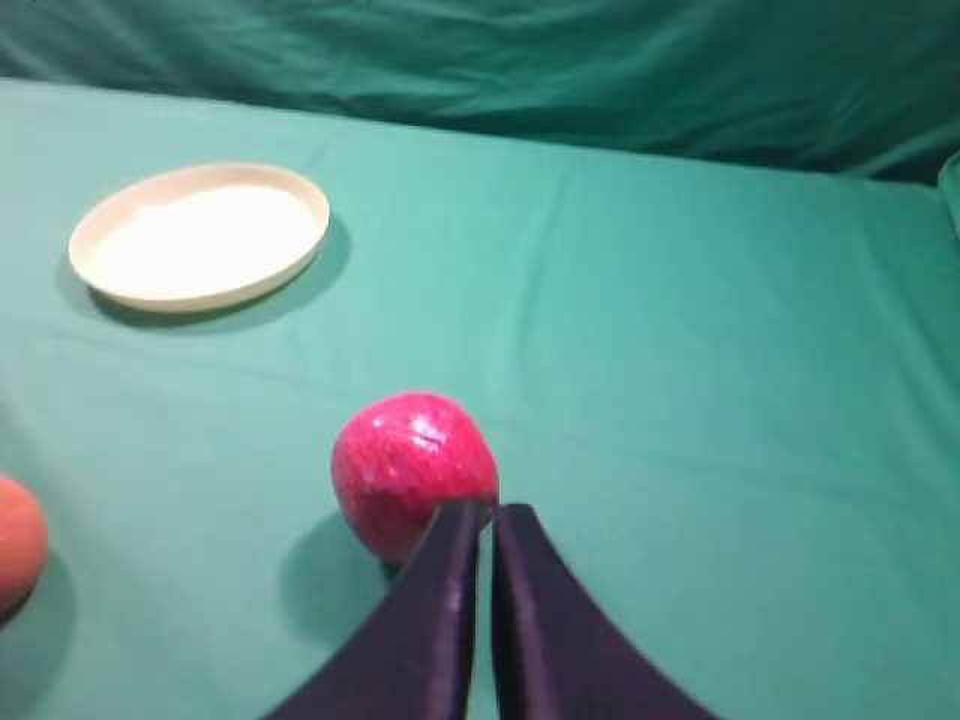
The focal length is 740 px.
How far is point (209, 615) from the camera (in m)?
0.349
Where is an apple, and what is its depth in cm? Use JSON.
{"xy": [413, 473], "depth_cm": 31.8}
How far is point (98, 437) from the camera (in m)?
0.431
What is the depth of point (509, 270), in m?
0.545
